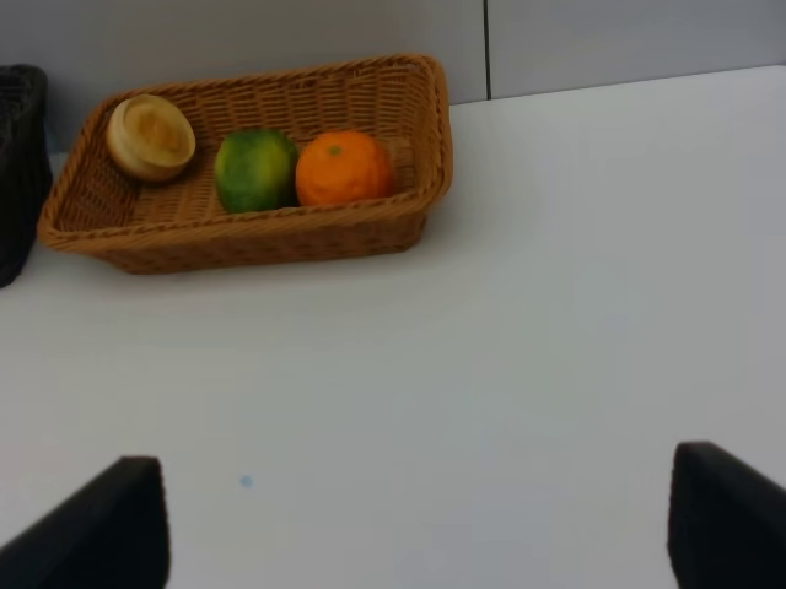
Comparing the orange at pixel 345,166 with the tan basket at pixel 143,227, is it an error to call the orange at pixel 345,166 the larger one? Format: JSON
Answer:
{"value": "yes"}
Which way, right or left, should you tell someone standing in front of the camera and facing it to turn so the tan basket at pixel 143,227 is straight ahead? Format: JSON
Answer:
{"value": "right"}
